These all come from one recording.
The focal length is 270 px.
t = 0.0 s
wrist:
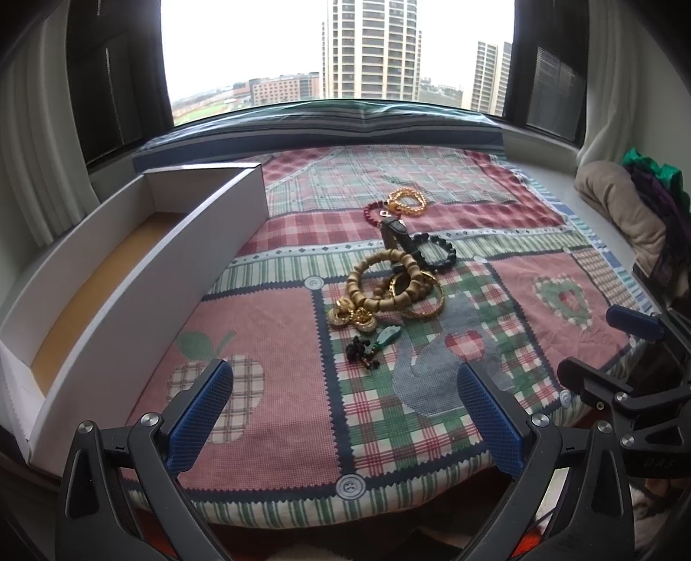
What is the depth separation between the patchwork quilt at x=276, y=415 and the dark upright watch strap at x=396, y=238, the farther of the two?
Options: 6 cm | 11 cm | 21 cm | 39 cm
11 cm
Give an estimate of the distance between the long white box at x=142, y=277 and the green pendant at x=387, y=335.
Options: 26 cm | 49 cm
26 cm
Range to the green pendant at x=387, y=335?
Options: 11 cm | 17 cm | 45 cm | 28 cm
28 cm
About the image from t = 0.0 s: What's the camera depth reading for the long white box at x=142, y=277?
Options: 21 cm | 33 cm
21 cm
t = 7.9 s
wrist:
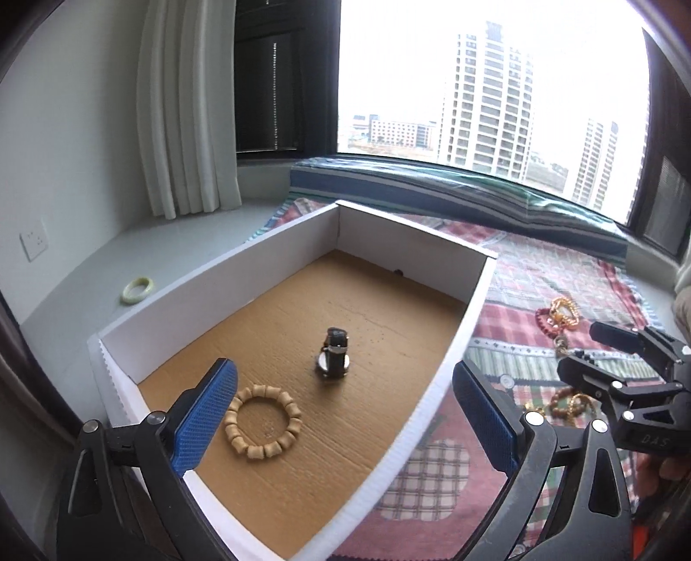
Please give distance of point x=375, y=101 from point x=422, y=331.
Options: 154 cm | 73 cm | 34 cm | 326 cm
73 cm
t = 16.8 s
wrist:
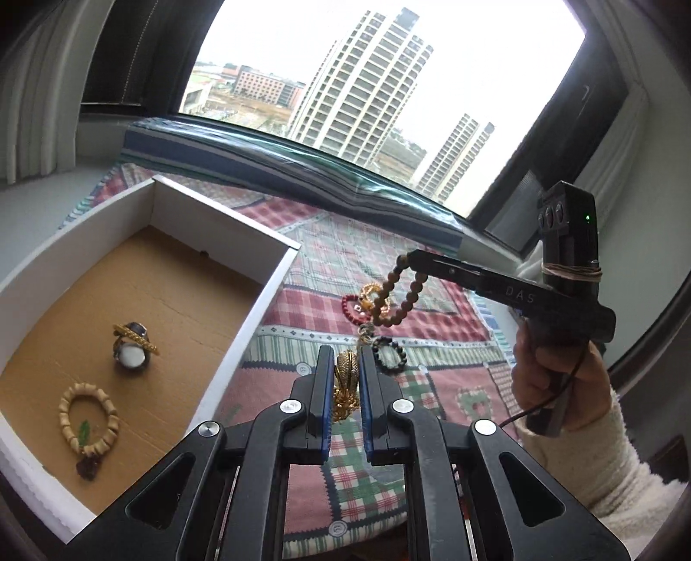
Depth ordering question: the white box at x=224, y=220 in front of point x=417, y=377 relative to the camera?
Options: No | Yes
Yes
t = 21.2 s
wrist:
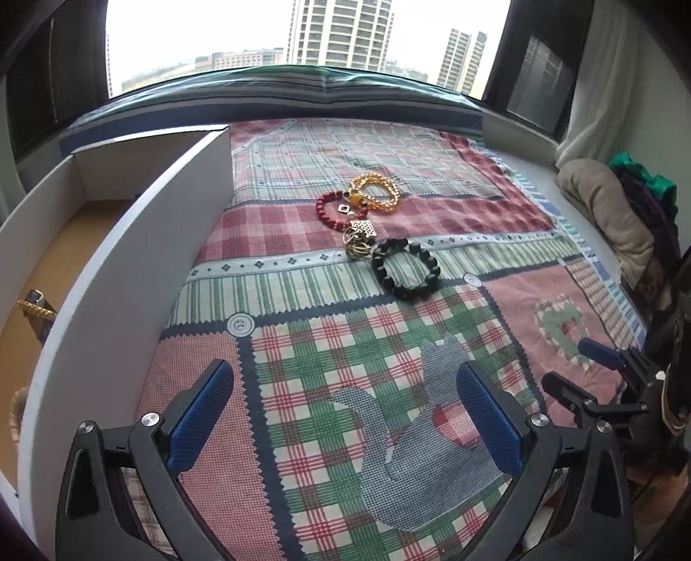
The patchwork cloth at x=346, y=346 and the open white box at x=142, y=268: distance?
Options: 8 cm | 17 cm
17 cm
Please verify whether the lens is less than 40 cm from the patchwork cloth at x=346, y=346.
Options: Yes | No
Yes
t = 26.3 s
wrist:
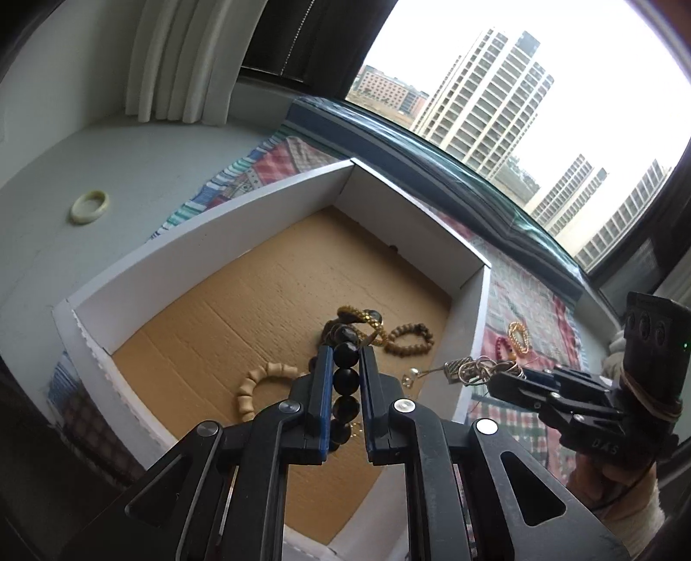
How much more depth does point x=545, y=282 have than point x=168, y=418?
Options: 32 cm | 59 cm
59 cm
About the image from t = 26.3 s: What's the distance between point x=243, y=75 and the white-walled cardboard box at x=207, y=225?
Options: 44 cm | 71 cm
71 cm
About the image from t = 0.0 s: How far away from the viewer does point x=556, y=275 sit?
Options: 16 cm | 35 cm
35 cm
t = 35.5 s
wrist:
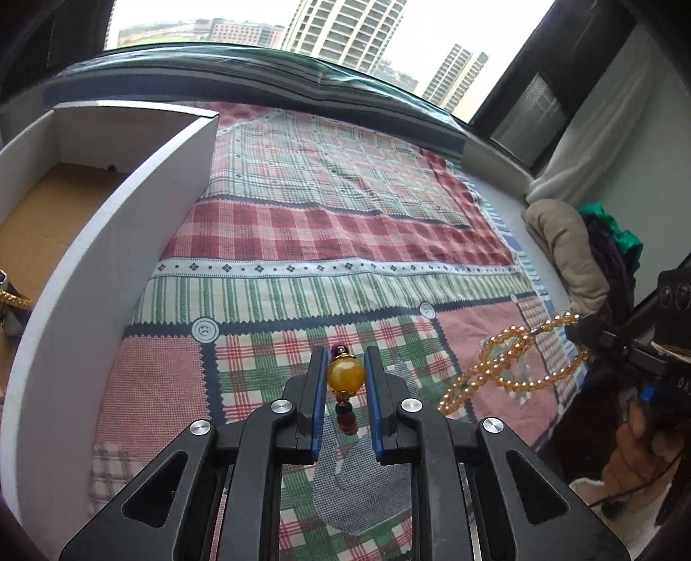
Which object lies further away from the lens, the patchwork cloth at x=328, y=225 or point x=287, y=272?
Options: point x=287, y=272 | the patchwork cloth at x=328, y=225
the patchwork cloth at x=328, y=225
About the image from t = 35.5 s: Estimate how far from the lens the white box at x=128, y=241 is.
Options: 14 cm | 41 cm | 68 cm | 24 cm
14 cm
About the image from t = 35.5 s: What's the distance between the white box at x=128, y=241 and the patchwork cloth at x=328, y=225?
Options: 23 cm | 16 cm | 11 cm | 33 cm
23 cm
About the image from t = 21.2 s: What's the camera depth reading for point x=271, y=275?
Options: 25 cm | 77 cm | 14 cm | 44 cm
25 cm
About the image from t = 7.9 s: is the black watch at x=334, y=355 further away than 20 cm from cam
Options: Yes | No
Yes
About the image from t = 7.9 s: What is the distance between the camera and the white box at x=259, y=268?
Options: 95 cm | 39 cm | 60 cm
39 cm
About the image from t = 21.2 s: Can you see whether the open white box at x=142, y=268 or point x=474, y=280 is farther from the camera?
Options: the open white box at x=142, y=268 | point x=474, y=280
point x=474, y=280
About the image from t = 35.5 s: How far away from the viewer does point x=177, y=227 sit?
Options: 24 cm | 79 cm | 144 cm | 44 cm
24 cm
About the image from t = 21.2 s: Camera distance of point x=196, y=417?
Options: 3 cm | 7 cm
7 cm
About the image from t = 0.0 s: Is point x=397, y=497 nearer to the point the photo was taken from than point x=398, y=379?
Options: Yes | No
Yes
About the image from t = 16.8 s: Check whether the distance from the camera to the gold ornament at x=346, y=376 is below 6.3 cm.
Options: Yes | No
No
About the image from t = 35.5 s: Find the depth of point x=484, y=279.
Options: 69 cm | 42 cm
42 cm
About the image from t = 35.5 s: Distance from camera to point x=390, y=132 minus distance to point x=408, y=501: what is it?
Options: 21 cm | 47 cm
47 cm
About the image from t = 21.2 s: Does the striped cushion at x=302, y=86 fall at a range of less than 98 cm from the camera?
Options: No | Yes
Yes
